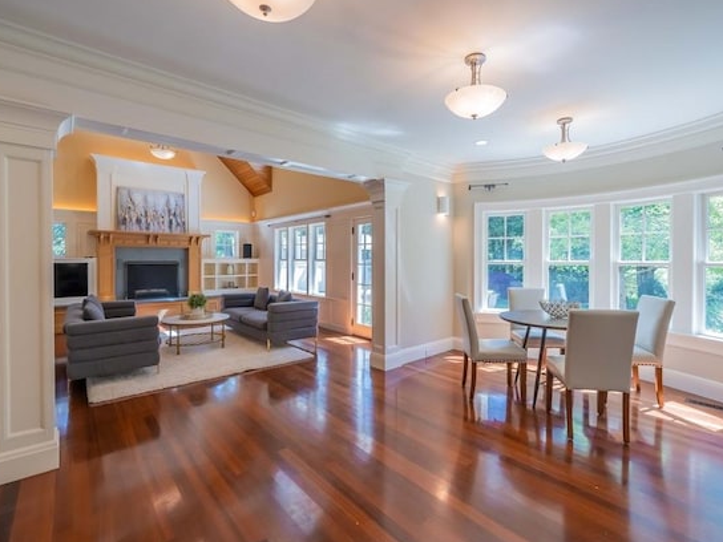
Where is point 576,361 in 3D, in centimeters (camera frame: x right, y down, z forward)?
(159, 67, 259)

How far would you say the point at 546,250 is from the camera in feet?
14.9

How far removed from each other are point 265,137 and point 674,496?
12.2 ft

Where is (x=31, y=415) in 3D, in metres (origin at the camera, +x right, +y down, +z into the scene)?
(-1.99, 0.87, 2.36)

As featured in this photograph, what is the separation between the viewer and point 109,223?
7716 millimetres

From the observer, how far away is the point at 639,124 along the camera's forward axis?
3257 millimetres

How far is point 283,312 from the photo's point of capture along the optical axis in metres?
5.07

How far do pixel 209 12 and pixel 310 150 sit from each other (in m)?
1.54

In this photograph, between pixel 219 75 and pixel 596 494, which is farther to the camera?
pixel 219 75

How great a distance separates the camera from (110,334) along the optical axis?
3891 millimetres

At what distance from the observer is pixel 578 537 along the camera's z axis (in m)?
1.66

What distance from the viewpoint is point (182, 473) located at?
2323 millimetres

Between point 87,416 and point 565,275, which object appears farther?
point 565,275

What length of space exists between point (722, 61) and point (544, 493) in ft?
9.71

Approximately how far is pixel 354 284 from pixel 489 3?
4.89m

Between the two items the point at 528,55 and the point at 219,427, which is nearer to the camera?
the point at 528,55

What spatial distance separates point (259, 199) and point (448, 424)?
7965 millimetres

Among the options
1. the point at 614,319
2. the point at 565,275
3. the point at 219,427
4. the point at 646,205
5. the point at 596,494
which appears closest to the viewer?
the point at 596,494

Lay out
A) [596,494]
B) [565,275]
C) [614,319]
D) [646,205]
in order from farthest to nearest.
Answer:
1. [565,275]
2. [646,205]
3. [614,319]
4. [596,494]

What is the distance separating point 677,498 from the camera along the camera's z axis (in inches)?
74.4

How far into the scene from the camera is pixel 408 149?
424 cm

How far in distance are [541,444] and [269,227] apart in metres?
7.74

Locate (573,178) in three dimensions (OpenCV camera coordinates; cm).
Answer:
(261, -114, 426)
